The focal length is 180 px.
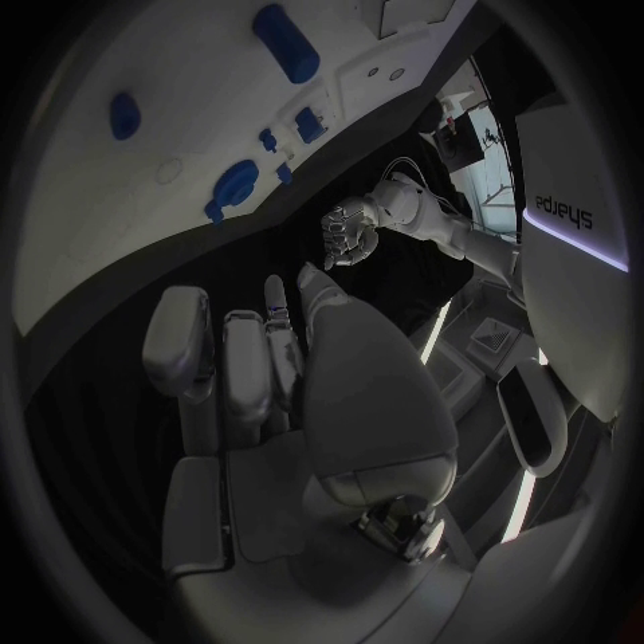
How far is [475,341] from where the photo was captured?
2.298 meters

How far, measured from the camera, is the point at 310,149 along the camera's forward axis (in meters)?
0.260

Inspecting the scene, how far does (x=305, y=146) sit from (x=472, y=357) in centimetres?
312.6

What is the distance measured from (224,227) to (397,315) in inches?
48.95

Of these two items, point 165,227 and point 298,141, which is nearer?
point 165,227

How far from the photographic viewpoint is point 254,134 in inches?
5.41

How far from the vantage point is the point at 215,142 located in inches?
4.29

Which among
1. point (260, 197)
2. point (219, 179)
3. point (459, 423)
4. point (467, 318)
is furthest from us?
point (467, 318)

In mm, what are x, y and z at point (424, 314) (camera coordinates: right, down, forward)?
(898, -41, 1353)

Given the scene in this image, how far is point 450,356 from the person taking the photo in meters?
2.353

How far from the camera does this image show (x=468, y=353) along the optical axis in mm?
2215

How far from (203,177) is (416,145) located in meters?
1.536

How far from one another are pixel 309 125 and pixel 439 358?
3.036 m

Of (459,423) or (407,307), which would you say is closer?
(407,307)

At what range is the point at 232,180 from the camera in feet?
0.568

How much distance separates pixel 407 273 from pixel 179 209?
1329mm

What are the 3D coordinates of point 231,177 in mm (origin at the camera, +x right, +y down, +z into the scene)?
(-98, -131, 170)

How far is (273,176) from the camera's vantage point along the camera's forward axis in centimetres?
27.0

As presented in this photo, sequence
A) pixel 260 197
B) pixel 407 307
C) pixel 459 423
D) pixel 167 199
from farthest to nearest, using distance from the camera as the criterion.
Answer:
1. pixel 459 423
2. pixel 407 307
3. pixel 260 197
4. pixel 167 199

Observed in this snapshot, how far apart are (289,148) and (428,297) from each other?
1462mm

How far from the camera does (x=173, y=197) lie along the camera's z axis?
0.126 meters

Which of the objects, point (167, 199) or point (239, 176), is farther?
point (239, 176)

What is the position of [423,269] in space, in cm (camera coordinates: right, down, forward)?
(81.5, -31.8, 122.6)
